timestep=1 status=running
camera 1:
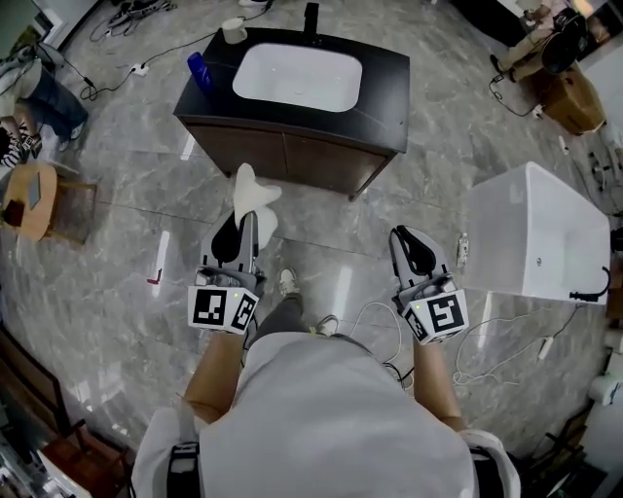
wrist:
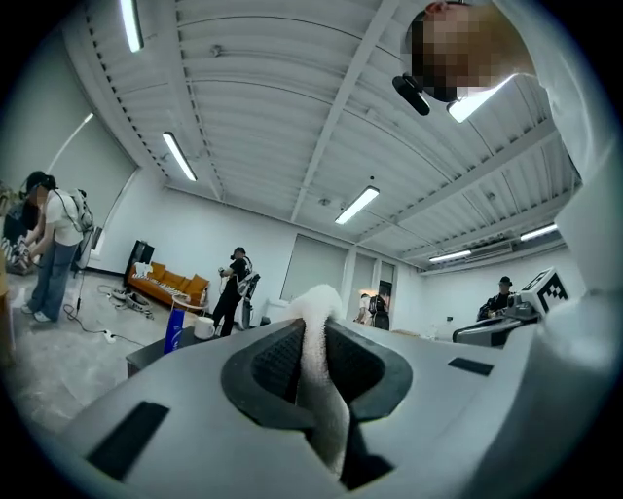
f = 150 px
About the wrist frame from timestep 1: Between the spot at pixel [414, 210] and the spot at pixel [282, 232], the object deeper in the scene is the spot at pixel [282, 232].
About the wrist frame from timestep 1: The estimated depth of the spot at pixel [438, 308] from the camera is 12.8 ft.
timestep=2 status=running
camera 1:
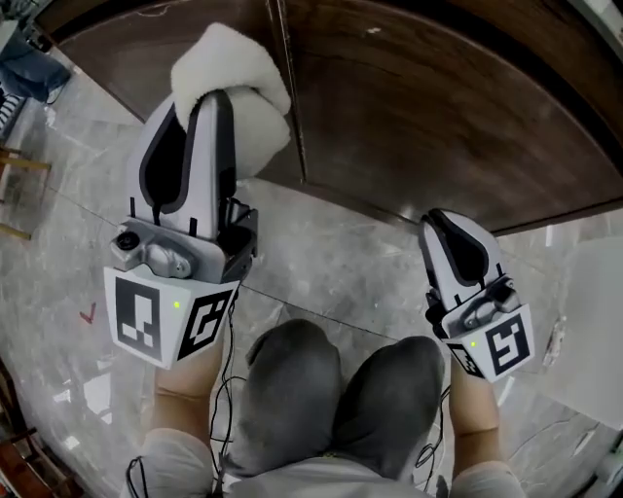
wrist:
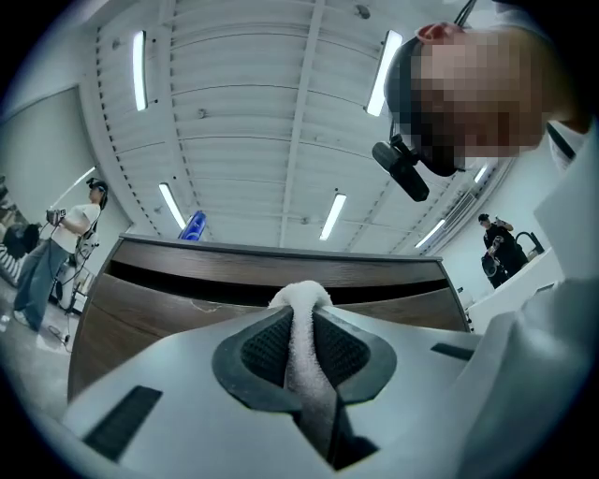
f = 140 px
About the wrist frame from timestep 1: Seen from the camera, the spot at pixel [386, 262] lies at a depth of 15.3 ft.
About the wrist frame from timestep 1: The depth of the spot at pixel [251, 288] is 7.2 ft.
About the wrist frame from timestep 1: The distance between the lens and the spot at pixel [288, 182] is 8.7 ft.
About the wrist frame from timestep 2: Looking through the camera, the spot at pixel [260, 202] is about 9.0 ft away.
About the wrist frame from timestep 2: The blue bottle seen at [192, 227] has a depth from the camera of 1.2 ft.
